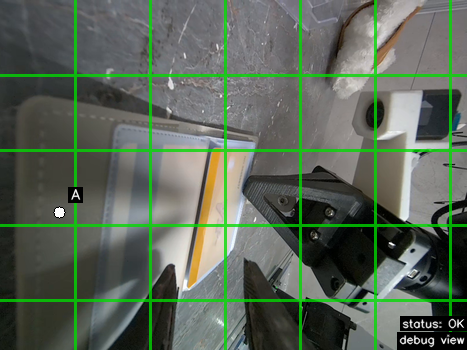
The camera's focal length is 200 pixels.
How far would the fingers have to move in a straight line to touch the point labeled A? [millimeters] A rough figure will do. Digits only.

69

